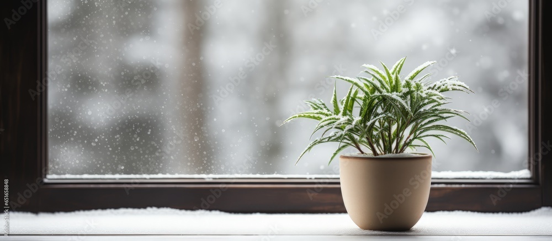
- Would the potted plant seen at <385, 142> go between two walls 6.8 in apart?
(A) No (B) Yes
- A
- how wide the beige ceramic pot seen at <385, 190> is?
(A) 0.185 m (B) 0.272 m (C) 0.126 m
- C
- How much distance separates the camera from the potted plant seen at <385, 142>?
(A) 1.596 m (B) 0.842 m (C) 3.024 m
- B
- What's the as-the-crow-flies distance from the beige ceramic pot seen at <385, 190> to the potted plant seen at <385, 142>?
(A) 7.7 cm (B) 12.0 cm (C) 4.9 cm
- A
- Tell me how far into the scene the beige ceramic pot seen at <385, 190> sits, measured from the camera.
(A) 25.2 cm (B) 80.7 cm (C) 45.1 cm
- B
